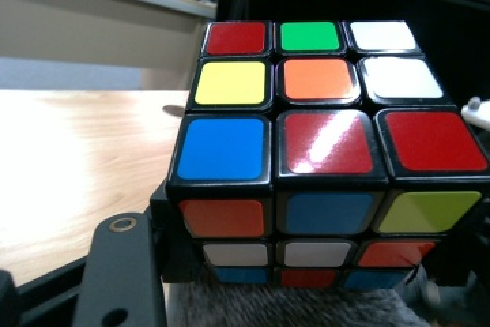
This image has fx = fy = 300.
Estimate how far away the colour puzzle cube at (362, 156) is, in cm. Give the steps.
Actual size ≈ 6.6 cm
Endpoints: (173, 156), (485, 156)
Size in the image = 485 − 173 = 312 px
Distance = focal length × actual size / size in the image = 300 × 6.6 / 312 = 6.3 cm
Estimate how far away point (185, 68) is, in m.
1.89
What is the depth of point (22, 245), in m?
0.20
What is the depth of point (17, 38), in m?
1.20
